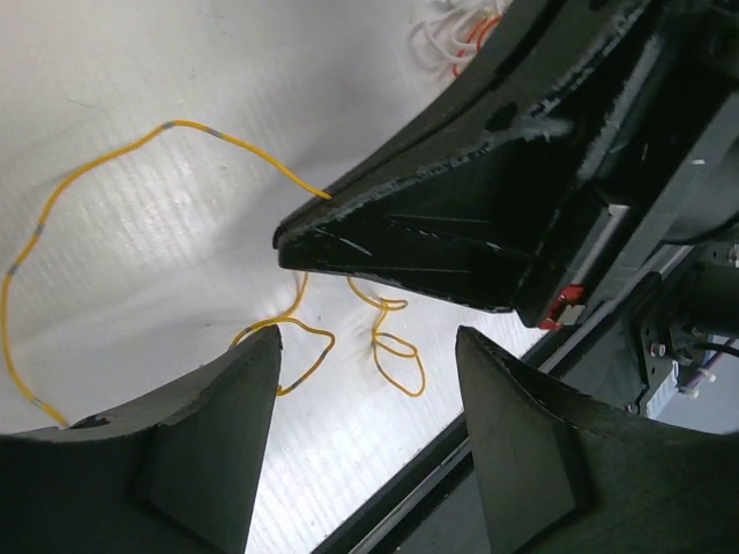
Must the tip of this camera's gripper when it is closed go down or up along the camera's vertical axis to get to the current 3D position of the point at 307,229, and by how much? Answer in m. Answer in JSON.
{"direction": "up", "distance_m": 0.034}

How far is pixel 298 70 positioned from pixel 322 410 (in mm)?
146

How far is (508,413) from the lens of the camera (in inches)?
3.75

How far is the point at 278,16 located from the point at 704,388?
1.791 feet

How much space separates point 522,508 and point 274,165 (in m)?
0.15

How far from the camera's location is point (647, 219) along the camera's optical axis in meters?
0.12

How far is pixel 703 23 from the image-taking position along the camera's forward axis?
0.312 feet

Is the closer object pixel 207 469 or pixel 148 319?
pixel 207 469

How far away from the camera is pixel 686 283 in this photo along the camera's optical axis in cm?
39.5

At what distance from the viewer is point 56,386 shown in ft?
0.48

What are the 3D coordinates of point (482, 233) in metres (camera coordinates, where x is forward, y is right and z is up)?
(0.140, 0.034, 0.016)

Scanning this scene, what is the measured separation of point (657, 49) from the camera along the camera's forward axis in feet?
0.32

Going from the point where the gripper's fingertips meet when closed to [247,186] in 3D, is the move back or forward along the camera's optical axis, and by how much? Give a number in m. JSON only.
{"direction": "forward", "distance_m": 0.026}

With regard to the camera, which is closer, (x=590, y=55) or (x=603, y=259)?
(x=590, y=55)

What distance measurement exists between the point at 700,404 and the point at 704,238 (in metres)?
0.44

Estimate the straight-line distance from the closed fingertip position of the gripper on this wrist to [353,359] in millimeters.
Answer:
69

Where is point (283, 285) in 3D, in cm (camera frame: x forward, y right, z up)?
(18.9, -3.7, -0.1)

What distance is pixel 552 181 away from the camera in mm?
126

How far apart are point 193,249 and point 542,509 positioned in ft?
0.46

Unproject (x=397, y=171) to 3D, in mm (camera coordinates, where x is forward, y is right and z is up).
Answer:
(130, 7, 32)

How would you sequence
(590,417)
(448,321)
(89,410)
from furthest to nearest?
1. (448,321)
2. (89,410)
3. (590,417)

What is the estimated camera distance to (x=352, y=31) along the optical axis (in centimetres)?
19.4

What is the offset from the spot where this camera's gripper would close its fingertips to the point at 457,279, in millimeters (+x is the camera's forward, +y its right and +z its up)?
(4, 30, 19)

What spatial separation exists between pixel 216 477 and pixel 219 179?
11.4 cm

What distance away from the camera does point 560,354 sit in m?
0.32

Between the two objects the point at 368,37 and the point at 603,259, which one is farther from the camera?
the point at 368,37

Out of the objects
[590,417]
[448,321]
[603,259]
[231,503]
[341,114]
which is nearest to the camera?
[590,417]
